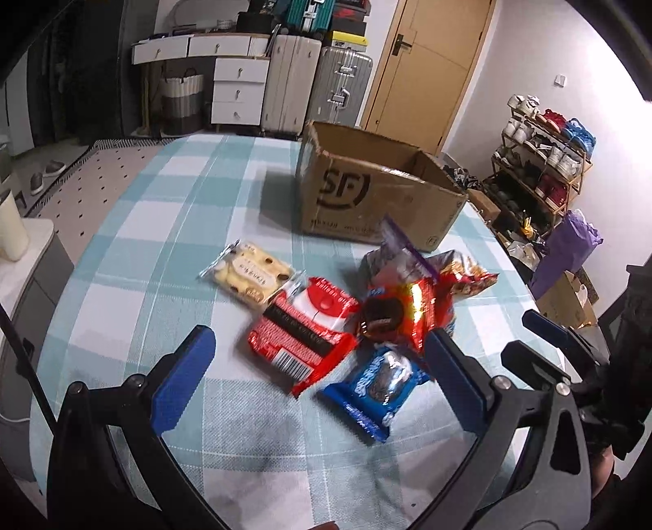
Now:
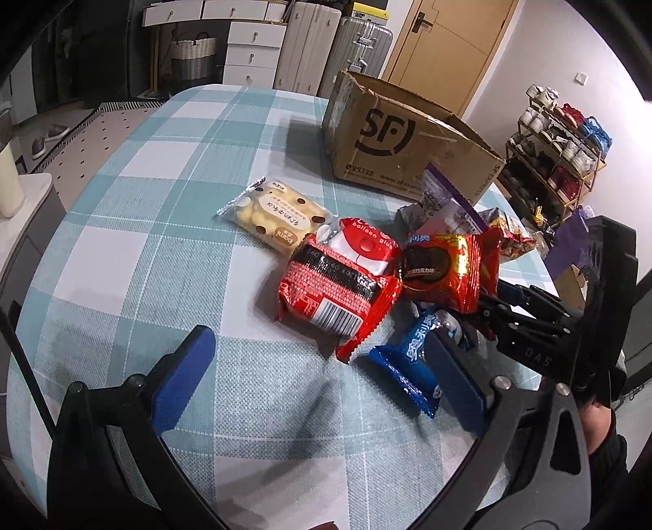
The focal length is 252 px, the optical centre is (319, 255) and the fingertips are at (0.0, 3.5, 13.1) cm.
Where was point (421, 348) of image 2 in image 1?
[369, 385]
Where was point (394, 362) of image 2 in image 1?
[346, 397]
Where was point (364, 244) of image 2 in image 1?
[323, 302]
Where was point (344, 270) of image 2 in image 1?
[300, 327]
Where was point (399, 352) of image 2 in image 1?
[349, 388]
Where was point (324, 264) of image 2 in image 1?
[285, 321]
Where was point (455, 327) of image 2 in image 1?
[403, 366]
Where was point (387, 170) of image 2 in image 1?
[350, 221]
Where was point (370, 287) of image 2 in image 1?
[321, 343]
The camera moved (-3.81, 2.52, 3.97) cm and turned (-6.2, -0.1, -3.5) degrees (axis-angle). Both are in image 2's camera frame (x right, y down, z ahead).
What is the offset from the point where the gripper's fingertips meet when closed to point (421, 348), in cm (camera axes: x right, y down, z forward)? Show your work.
Match in image 1: (369, 385)
Lens distortion: too large to triangulate
Estimated depth ~ 16.5 cm
Right of the camera ~ 7.5 cm
Down from the camera ~ 6.9 cm
From the fingertips = (right, down, depth) - fingertips = (7.5, 6.9, 16.5) - (0.0, 3.5, 13.1) = (7.5, 3.4, 3.4) cm
Is that point where the fingertips would close? no
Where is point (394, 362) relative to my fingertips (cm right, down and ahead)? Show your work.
Match in image 1: (346, 397)
Lens distortion: too large to triangulate
Estimated depth ~ 16.5 cm
Right of the camera ~ 5.4 cm
Down from the camera ~ 7.8 cm
From the fingertips = (right, down, depth) - fingertips = (5.4, 7.8, 16.5) - (0.0, 3.5, 13.1) = (5.4, 4.3, 3.4) cm
Is that point where the fingertips would close? no
